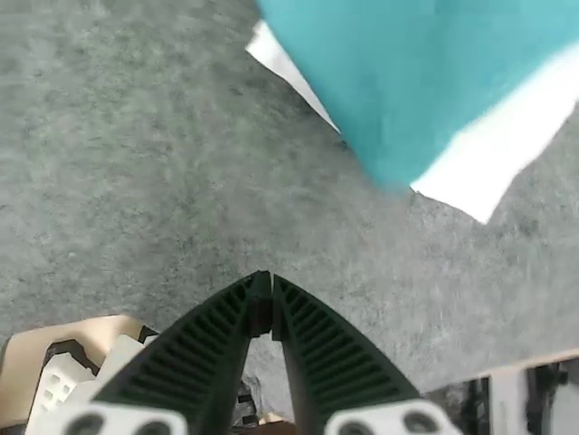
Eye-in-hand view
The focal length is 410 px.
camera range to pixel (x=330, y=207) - 24 cm
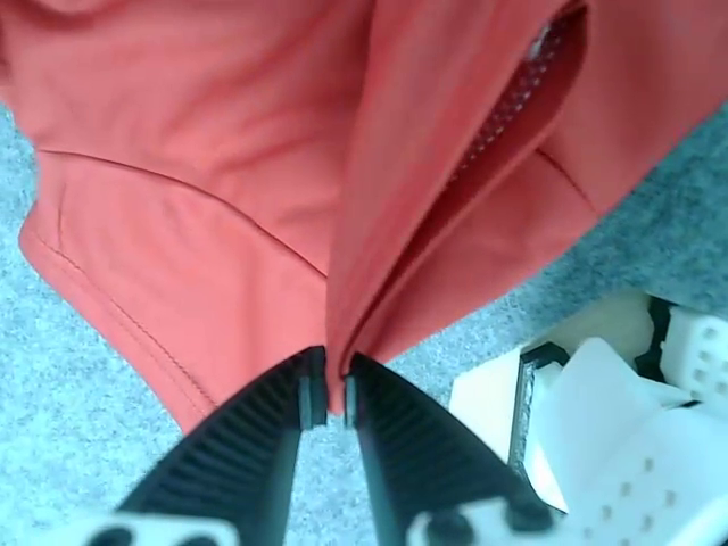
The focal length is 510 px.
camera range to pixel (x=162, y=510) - 8 cm
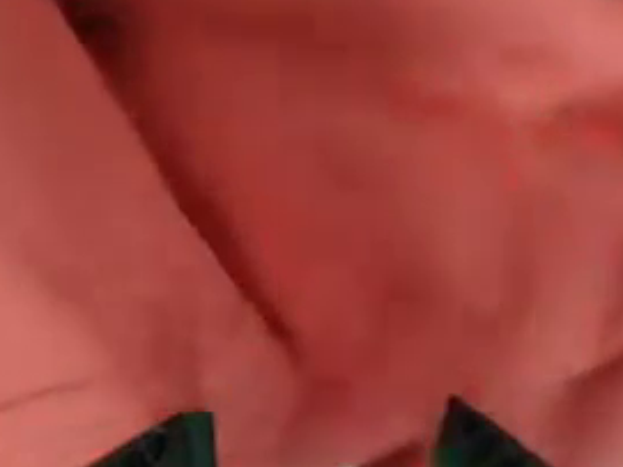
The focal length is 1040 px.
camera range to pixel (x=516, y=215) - 13 cm
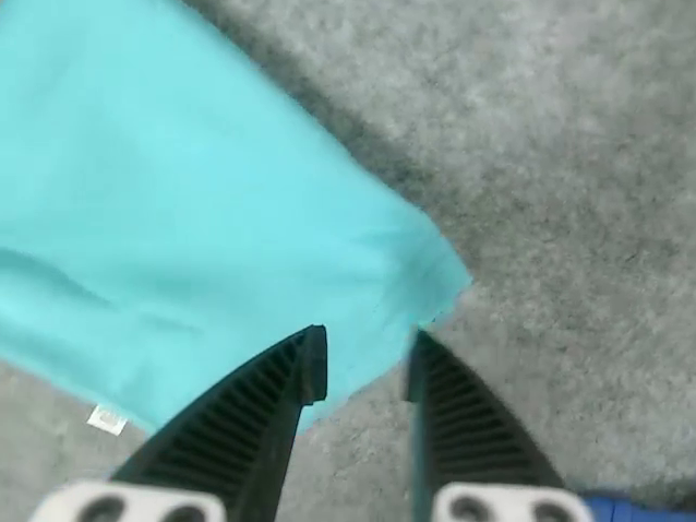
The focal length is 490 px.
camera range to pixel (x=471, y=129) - 19 cm
